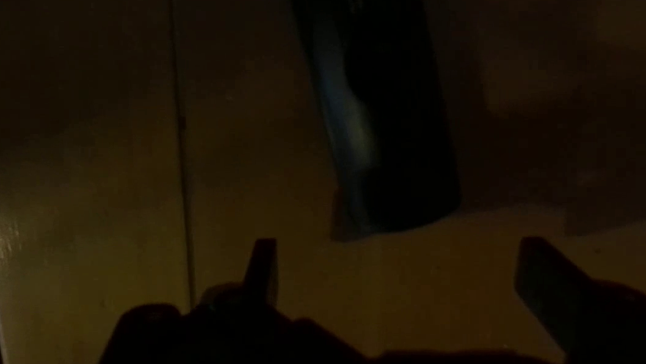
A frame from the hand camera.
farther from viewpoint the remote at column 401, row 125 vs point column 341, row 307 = point column 341, row 307
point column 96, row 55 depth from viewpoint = 15.7 cm
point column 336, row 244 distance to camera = 17.7 cm
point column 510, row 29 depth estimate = 16.0 cm
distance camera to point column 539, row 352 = 19.2 cm
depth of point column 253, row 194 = 17.0 cm
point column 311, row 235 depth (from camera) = 17.5 cm
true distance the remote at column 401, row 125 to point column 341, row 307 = 8.1 cm
